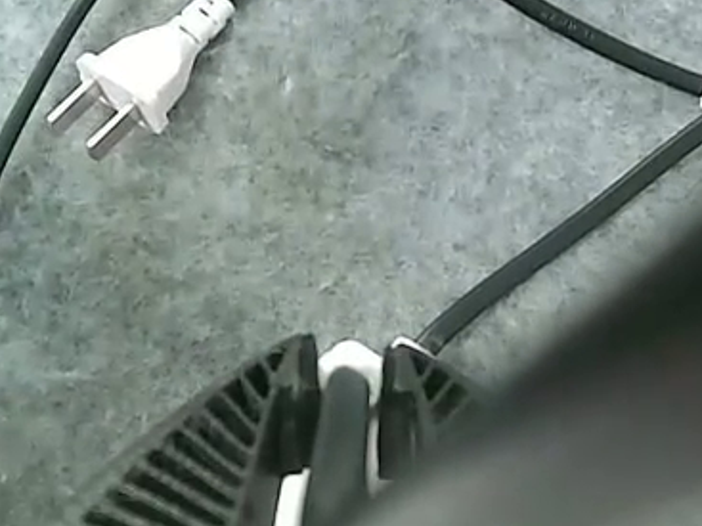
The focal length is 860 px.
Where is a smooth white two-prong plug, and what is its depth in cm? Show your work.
Pixel: (140, 75)
Opposite edges: (126, 37), (168, 116)
Size in pixels = √((168 − 126)² + (116 − 37)²) = 89 px
Real size ≈ 2.3 cm
Distance = focal length × real size / size in pixels = 860 × 2.3 / 89 = 22.2 cm
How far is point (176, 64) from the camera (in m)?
0.221
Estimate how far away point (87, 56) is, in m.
0.222
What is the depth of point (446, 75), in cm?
22.5
